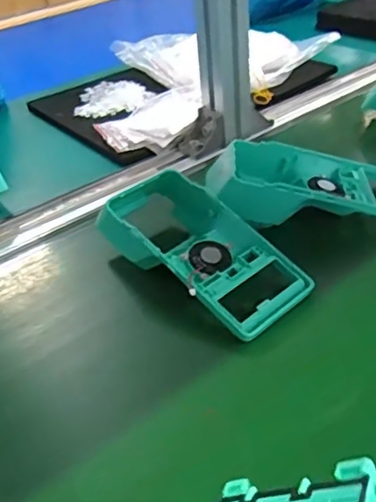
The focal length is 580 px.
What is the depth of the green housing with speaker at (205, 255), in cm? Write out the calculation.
Opposite edges: (125, 191), (283, 316)
Real size ≈ 16.4 cm
Apparent size = √((283 − 125)² + (316 − 191)²) = 201 px
Depth = focal length × real size / apparent size = 580 × 16.4 / 201 = 47.3 cm
